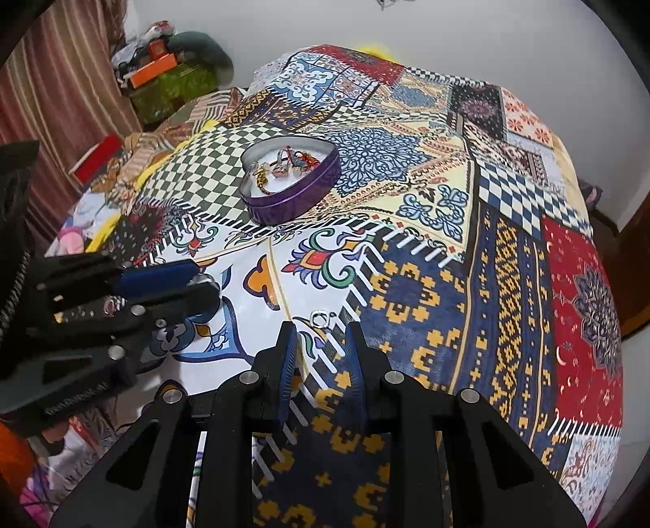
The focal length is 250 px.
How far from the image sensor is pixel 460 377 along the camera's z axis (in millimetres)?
103

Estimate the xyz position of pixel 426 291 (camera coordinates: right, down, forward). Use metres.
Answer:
(0.064, 0.013, 0.136)

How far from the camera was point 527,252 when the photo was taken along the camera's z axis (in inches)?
6.23

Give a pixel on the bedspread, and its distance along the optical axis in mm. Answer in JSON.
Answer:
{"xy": [508, 264], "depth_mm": 152}

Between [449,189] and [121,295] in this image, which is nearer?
[121,295]

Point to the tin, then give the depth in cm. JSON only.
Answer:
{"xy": [291, 191], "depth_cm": 19.9}

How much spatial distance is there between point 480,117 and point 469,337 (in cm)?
56.6

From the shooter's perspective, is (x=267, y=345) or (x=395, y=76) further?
(x=395, y=76)

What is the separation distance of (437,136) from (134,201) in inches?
17.75

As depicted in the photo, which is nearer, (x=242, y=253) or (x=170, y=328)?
(x=170, y=328)

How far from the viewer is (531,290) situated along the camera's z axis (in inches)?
5.49

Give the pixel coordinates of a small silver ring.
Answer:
(320, 319)

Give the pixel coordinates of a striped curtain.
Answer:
(53, 102)

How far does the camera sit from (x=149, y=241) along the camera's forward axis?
0.220 meters

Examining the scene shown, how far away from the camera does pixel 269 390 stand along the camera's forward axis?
0.245 feet

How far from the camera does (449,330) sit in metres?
0.119

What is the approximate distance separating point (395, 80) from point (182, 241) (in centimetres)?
62.2

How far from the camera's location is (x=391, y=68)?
20.19 inches

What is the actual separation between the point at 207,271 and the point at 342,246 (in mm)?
115

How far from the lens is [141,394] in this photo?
0.330 ft

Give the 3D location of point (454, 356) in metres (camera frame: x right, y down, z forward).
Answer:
(0.071, 0.045, 0.110)
